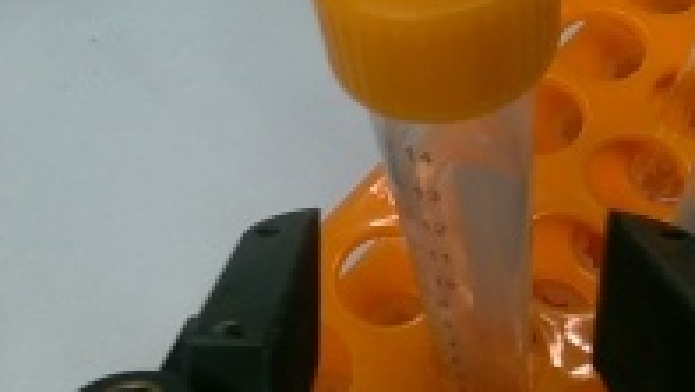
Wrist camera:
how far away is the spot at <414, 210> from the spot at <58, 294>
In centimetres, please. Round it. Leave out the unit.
14
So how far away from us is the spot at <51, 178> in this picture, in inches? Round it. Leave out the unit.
8
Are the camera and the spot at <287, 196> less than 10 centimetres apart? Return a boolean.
False
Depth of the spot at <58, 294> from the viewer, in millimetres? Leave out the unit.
196
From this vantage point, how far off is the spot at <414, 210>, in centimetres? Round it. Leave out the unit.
8
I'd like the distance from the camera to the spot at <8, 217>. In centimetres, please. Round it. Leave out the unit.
21
